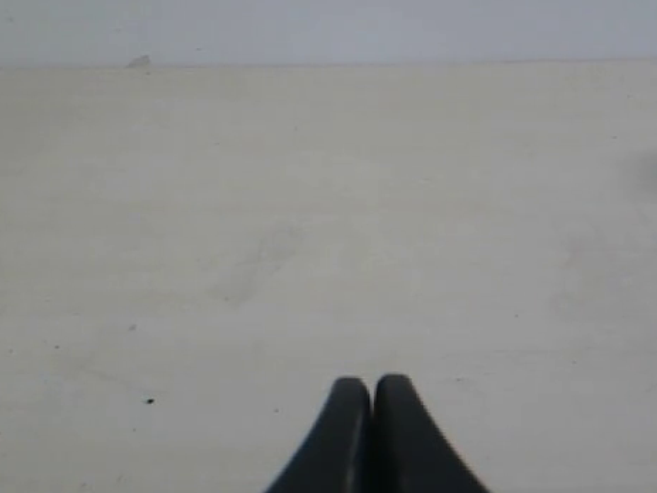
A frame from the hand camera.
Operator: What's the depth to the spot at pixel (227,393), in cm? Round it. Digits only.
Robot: 35
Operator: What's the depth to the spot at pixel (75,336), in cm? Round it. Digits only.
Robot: 39
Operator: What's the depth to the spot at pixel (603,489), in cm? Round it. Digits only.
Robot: 29
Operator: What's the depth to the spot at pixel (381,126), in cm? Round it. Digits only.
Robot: 58
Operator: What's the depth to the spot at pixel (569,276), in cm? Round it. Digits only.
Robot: 41
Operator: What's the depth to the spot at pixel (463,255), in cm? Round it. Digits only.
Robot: 43
